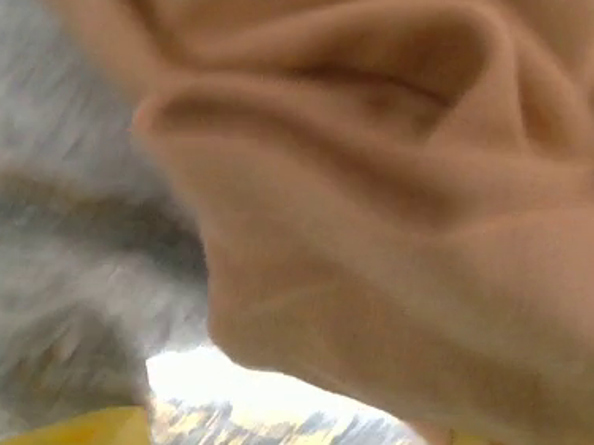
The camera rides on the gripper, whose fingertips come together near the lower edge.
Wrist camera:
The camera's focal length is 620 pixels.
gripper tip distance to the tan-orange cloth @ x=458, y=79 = 57 millimeters
